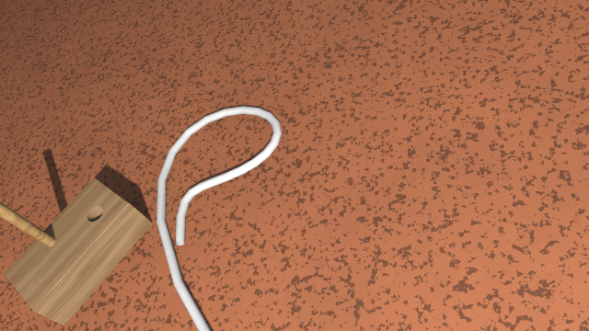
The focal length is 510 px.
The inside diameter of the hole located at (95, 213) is 0.013 m.
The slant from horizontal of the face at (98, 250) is 90°.
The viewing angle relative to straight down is 42°.
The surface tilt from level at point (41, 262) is 0°.
